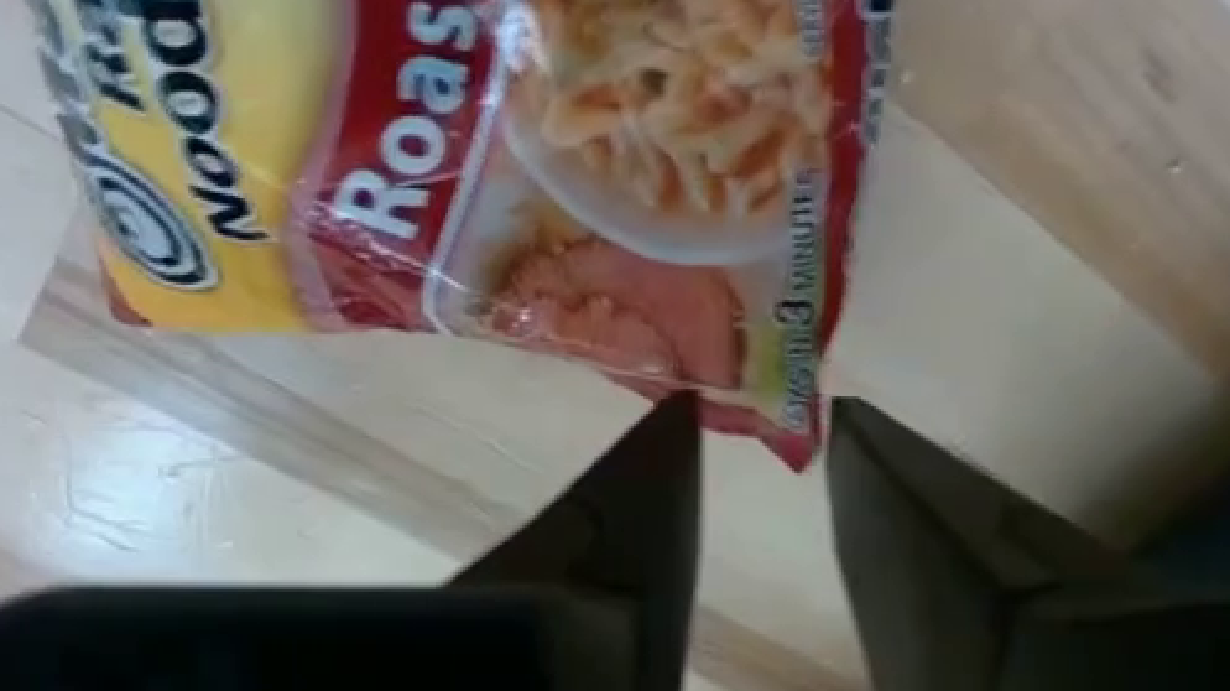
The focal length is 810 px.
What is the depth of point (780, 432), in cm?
11.2
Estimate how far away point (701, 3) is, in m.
0.084
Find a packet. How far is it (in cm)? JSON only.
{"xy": [464, 78], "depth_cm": 8.6}
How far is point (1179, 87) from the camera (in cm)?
13.5
